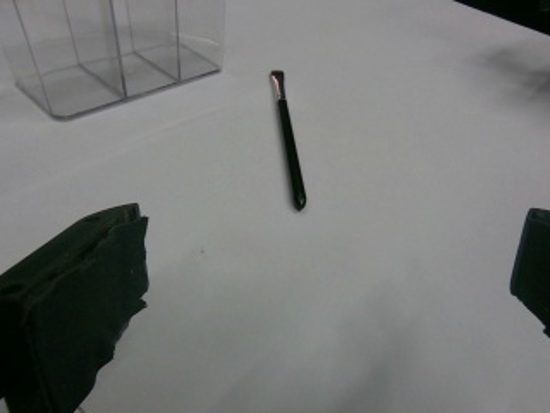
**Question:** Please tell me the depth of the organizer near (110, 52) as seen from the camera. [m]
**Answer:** 0.222 metres from the camera.

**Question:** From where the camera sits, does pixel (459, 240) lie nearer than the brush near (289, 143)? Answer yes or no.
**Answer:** Yes

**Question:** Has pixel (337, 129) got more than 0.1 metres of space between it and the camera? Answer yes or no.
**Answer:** Yes

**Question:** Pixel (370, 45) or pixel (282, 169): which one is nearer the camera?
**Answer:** The closer one is pixel (282, 169).

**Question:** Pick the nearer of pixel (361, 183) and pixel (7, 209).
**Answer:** Pretty sure it's pixel (7, 209).

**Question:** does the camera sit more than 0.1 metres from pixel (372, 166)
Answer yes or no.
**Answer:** Yes

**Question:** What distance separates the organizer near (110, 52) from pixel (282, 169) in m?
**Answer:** Estimated: 0.121 metres.

